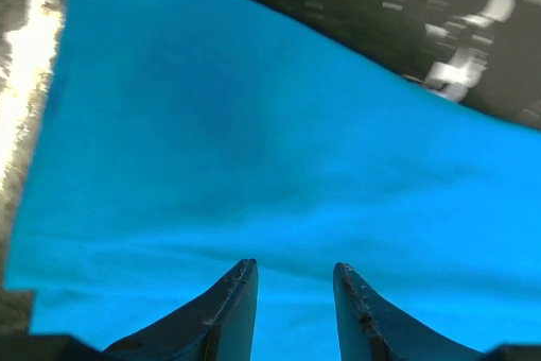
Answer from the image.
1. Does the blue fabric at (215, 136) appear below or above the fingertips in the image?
above
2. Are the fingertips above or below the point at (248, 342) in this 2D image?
above
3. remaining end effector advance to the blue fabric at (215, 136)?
3.8 centimetres
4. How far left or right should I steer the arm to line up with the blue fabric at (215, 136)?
left 2.9 centimetres
